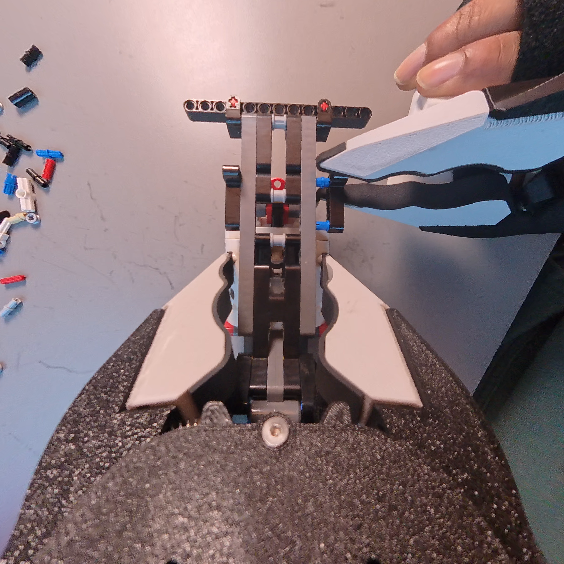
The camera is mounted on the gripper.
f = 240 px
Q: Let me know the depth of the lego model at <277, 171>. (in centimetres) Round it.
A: The lego model at <277, 171> sits about 19 centimetres away.
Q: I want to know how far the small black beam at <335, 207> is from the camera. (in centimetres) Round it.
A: Roughly 13 centimetres.
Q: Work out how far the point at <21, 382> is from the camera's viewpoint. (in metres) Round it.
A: The camera is 0.18 metres from the point at <21, 382>.
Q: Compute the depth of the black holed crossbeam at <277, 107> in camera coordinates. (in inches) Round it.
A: Depth: 5 inches.
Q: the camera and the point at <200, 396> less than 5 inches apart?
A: yep
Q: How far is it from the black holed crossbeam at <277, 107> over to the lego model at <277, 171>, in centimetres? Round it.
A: roughly 6 centimetres
